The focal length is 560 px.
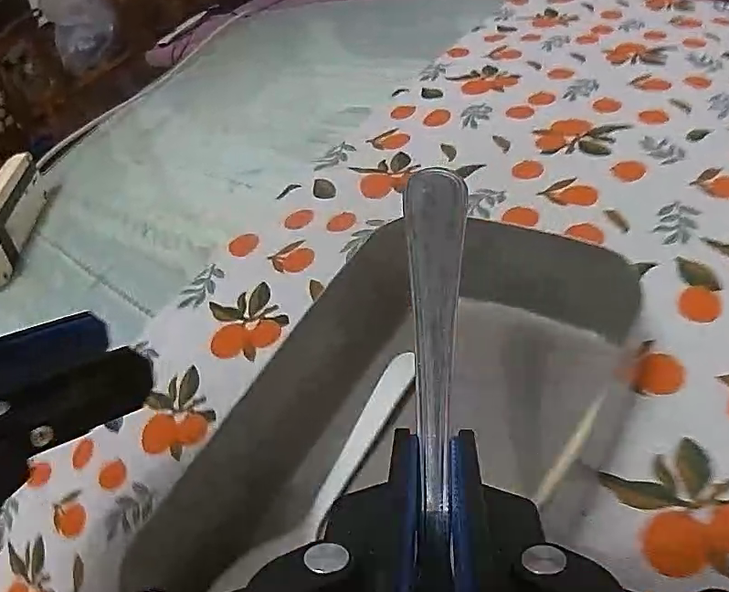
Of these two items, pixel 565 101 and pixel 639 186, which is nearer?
pixel 639 186

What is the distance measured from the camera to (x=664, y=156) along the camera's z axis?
302 millimetres

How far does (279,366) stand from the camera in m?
0.221

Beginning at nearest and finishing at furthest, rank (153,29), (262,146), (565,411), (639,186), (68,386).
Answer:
1. (68,386)
2. (565,411)
3. (639,186)
4. (262,146)
5. (153,29)

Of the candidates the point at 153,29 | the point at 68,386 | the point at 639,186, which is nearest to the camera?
the point at 68,386

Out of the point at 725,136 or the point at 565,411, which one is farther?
the point at 725,136

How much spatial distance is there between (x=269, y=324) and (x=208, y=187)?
8.21 inches

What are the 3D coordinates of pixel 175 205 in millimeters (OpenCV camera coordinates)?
(-167, -80, 473)

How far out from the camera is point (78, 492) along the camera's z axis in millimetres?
277

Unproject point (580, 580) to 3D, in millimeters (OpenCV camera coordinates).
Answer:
(30, 41, 69)

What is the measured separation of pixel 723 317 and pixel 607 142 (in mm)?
155

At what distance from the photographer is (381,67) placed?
0.518m

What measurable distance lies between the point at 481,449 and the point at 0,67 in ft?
4.129

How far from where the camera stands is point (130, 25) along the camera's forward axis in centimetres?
155.1

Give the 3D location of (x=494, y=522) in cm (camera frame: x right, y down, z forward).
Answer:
(2.1, 3.8, 8.8)

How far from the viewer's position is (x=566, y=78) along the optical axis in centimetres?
39.9

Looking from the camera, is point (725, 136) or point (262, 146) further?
point (262, 146)

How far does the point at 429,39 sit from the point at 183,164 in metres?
0.276

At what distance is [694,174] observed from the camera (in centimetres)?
28.2

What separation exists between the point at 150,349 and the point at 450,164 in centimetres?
22.8

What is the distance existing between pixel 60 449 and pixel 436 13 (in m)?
0.570

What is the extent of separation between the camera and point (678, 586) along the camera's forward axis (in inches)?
6.02

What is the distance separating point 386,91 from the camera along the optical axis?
18.68 inches
